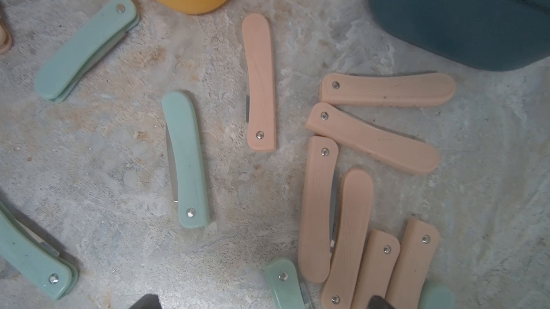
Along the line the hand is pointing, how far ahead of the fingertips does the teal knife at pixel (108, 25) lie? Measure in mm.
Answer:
141 millimeters.
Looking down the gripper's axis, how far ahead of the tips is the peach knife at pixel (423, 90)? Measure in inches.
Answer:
4.4 inches.
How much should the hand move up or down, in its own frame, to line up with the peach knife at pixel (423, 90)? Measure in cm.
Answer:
Up 7.4 centimeters.
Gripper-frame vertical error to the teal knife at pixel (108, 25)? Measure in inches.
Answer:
Up 4.6 inches.
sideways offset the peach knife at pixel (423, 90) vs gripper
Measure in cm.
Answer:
Right 12.1 centimeters.
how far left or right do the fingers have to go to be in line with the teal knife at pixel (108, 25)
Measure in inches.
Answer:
Left 4.9 inches.
